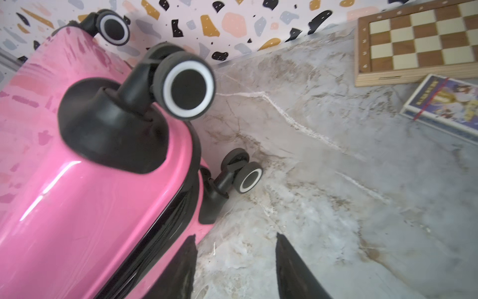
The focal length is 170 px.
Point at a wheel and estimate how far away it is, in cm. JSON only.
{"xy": [249, 175], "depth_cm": 25.4}
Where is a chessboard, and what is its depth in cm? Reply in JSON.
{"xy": [417, 40], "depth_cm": 24.4}
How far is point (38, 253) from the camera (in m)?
0.120
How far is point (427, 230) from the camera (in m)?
0.190
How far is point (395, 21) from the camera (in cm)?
26.9
